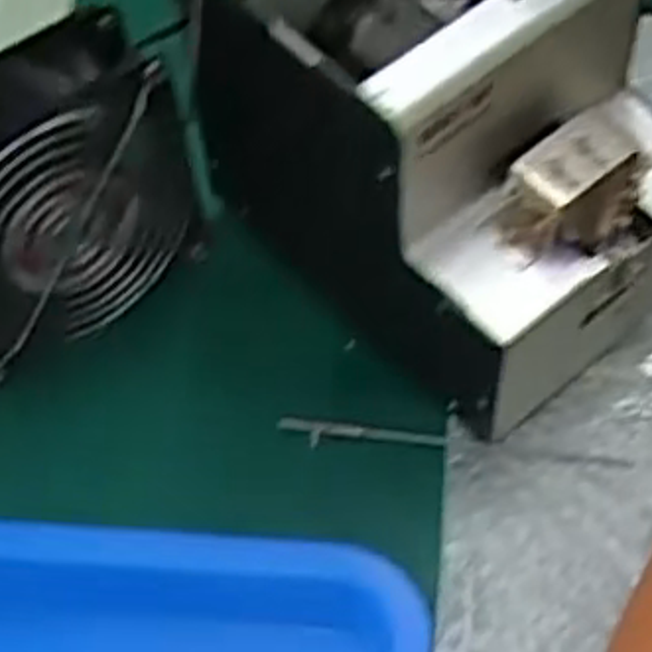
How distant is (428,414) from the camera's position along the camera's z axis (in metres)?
0.487

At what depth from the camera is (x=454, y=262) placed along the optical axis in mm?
440

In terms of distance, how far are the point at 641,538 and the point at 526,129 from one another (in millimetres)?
162

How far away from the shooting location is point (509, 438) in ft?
1.583

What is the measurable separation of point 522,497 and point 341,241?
12.4 cm

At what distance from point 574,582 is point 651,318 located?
128 mm

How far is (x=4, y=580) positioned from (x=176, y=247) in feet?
0.536

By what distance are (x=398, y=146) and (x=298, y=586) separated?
16.0 centimetres

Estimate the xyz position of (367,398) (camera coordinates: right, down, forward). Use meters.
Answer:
(0.017, 0.031, 0.497)

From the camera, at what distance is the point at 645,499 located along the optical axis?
462 millimetres

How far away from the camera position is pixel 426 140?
406 millimetres

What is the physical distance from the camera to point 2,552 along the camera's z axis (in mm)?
440

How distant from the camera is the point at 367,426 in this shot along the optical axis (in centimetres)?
48.8

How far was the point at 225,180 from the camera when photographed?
1.761 ft

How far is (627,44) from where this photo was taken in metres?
0.456

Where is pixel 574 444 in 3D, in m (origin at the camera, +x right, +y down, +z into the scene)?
(0.102, 0.049, 0.481)

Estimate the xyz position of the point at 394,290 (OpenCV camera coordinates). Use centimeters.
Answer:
(2.7, -1.3, 46.2)

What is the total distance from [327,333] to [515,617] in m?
0.155
